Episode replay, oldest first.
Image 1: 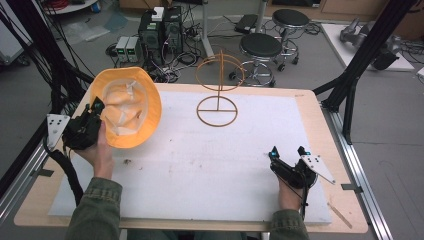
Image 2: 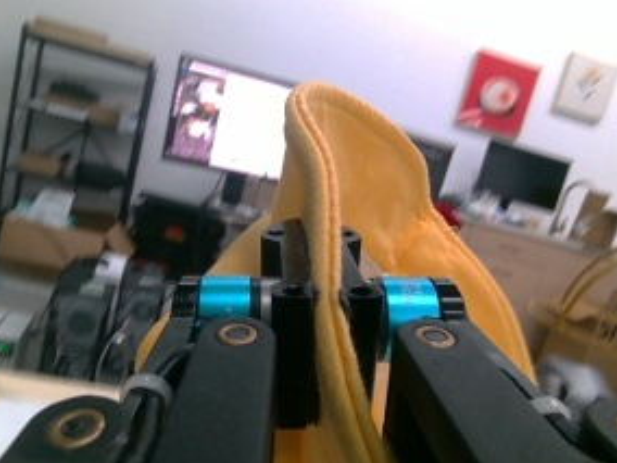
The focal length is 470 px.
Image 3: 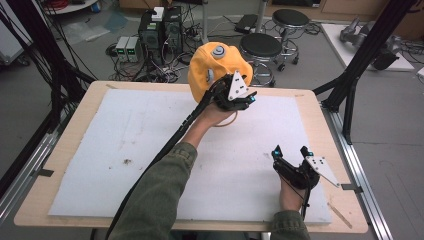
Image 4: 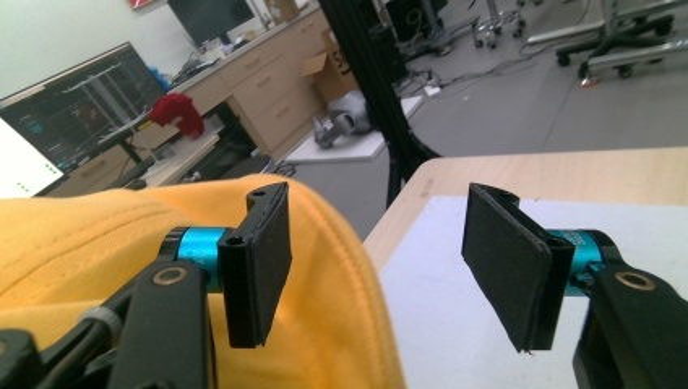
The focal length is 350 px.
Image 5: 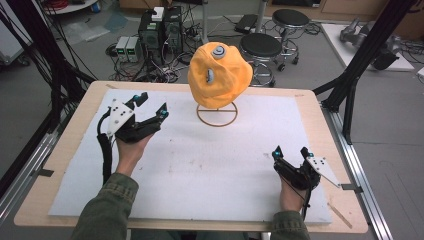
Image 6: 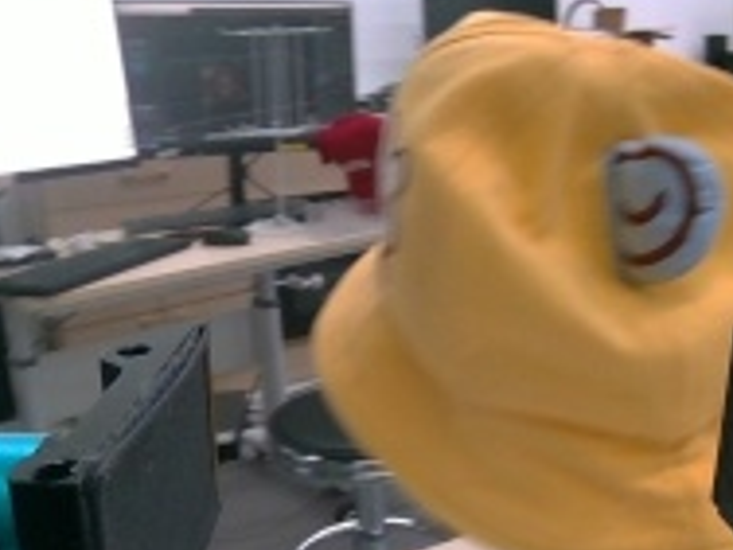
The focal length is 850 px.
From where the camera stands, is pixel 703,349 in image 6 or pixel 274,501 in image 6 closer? Pixel 703,349 in image 6.
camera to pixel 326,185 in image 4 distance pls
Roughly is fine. 7 feet.
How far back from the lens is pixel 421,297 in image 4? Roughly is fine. 1 foot.
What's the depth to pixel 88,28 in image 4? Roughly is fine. 8 feet.
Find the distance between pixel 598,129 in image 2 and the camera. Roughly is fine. 12 feet.
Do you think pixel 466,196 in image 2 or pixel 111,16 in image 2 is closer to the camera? Pixel 111,16 in image 2.
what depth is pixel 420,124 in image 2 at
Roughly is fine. 11 feet.
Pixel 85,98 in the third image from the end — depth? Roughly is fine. 4 feet.
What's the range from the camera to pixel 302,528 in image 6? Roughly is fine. 6 feet.
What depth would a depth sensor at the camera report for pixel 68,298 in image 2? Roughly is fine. 4 feet.
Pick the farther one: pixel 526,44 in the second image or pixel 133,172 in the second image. Pixel 526,44 in the second image.
